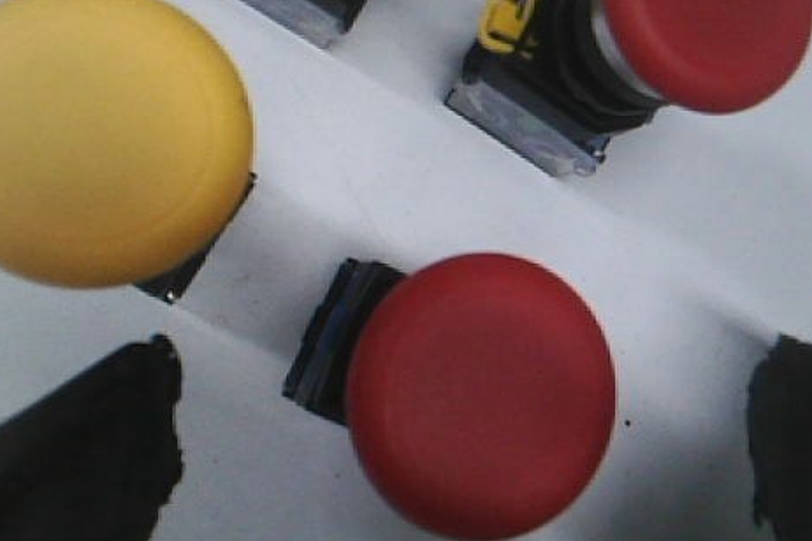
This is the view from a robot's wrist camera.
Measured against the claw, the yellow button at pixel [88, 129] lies left.
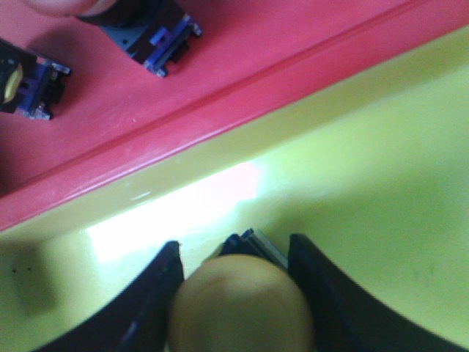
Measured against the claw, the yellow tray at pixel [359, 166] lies right.
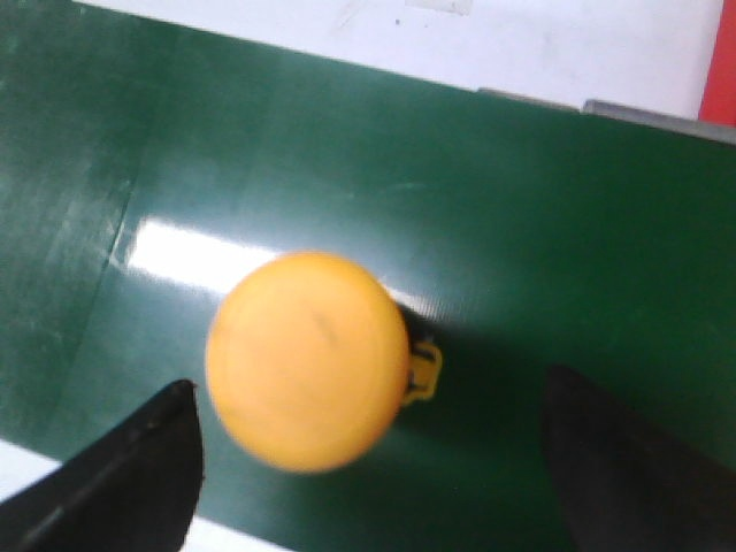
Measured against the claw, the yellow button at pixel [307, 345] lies left.
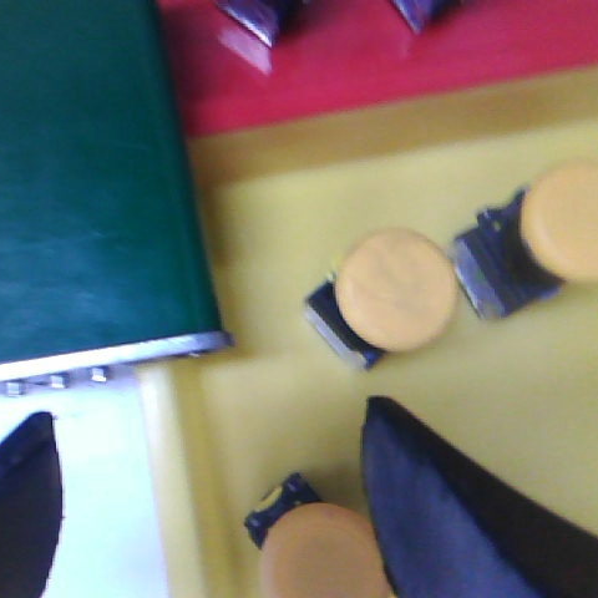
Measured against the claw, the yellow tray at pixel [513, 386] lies right.
